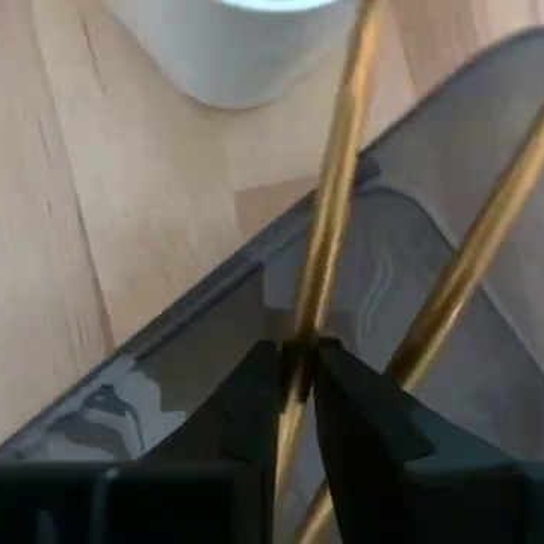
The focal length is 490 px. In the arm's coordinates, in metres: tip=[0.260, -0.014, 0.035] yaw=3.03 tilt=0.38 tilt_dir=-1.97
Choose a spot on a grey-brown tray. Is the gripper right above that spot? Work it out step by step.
Grey-brown tray: at (500, 348)
Spot straight below the gripper: (273, 333)
Gap right in the picture ~ 0.079 m
Gap up in the picture ~ -0.006 m
Picture right, in the arm's axes = (cos(yaw), sin(yaw)) = (cos(3.03), sin(3.03)) = (-0.994, 0.111)
Picture up, in the arm's axes = (-sin(yaw), cos(yaw)) = (-0.111, -0.994)
Move = gap right * picture right + gap up * picture up = 0.079 * (-0.994, 0.111) + (-0.006) * (-0.111, -0.994) = (-0.078, 0.015) m
Goal = tip + move = (0.260, -0.014) + (-0.078, 0.015) = (0.182, 0.001) m
Length of the move = sqrt((-0.078)**2 + 0.015**2) = 0.079 m
Lined up (within 0.02 m)? 0.079 >= 0.02, so no
